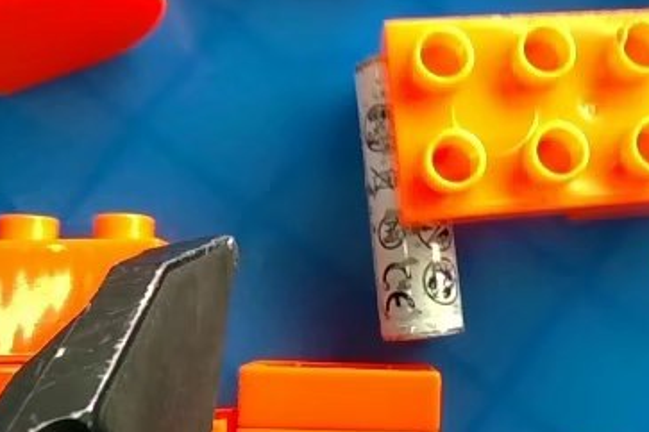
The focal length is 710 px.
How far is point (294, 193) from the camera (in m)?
0.118
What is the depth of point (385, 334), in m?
0.104
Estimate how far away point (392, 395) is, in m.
0.106
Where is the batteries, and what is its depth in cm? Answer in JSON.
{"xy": [410, 249], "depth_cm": 10.4}
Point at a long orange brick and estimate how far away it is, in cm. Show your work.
Location: (581, 116)
Edges: (577, 11), (591, 210)
Apparent size = √((591 − 577)² + (210 − 11)²) = 199 px
Real size ≈ 2.9 cm
Distance = focal length × real size / apparent size = 710 × 2.9 / 199 = 10.3 cm
